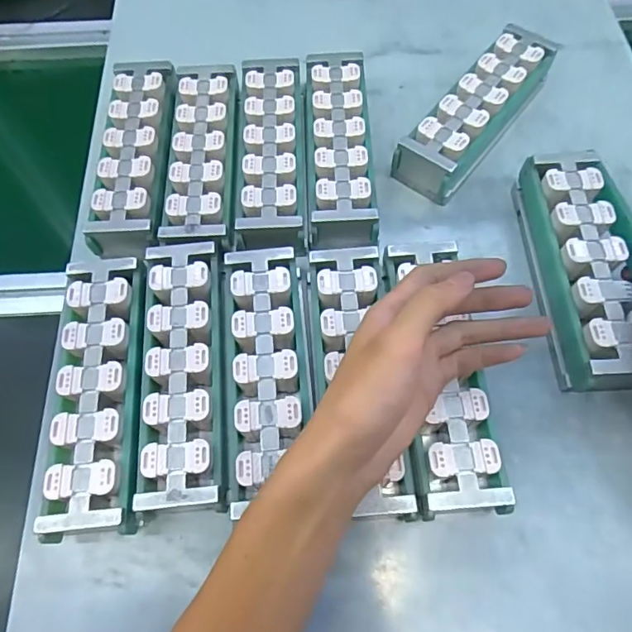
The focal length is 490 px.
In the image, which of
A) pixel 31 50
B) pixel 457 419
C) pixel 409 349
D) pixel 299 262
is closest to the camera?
pixel 409 349

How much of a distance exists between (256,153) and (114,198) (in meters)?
0.122

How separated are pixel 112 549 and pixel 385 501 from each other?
0.620 feet

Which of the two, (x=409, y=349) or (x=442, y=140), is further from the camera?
(x=442, y=140)

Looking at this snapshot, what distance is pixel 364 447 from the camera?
24.2 cm

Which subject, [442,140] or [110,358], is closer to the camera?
[110,358]

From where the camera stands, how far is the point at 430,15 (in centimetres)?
55.5

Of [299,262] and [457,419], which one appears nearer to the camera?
[457,419]

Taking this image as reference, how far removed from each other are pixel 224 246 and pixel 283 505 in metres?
0.216

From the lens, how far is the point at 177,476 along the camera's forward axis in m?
0.311

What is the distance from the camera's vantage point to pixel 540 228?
0.402 meters

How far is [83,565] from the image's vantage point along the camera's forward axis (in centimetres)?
32.9

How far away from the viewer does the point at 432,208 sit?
0.447 meters

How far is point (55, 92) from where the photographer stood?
2.464 feet

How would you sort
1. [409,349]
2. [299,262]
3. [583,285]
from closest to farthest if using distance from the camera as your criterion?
1. [409,349]
2. [583,285]
3. [299,262]

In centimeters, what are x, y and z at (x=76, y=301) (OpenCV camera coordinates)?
(-17.6, -1.1, 36.3)

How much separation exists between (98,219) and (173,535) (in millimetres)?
253

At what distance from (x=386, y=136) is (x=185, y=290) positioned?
0.256m

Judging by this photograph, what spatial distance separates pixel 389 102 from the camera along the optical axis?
505mm

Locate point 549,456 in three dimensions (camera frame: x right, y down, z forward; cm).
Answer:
(16.8, 10.1, 35.5)

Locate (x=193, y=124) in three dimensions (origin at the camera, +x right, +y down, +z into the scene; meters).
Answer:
(-0.108, -0.168, 0.435)

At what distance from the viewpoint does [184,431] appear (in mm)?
324

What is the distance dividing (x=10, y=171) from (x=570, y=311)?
78.8cm
